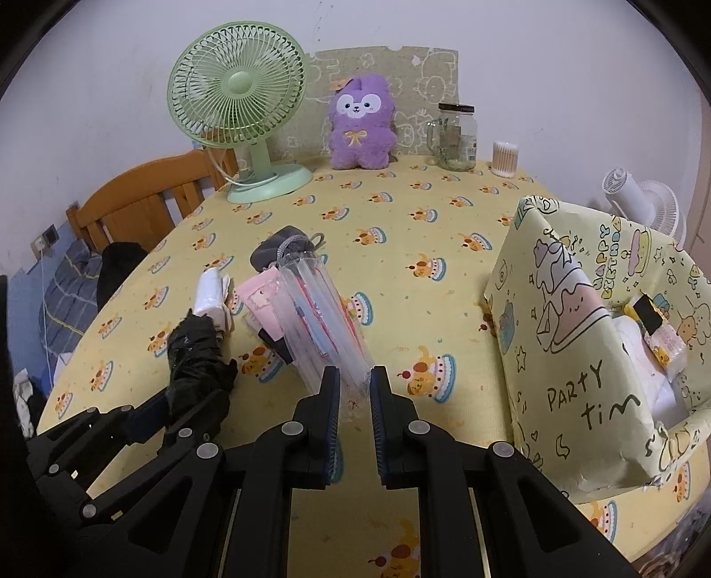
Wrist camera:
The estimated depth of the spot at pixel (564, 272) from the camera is 8.7cm.
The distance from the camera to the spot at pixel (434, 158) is 49.9cm.
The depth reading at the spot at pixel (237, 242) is 32.5cm.
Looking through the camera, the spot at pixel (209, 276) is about 24.0cm away.
